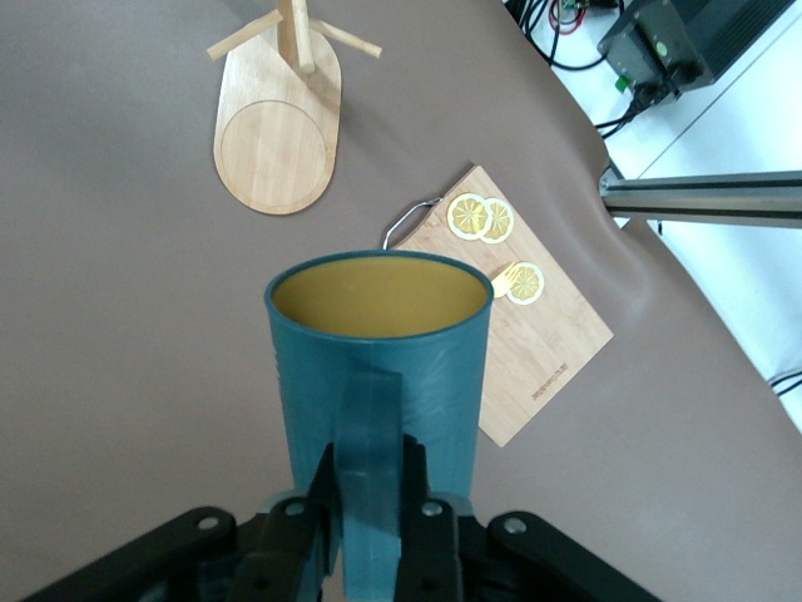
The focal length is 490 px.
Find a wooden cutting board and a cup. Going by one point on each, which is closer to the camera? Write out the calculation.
Wooden cutting board: at (541, 341), depth ≈ 69.5 cm
Cup: at (380, 363), depth ≈ 14.0 cm
Comparison: 14.0 < 69.5
Closer to the camera: cup
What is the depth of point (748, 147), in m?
0.745
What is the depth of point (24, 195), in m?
0.523
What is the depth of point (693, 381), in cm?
79.8
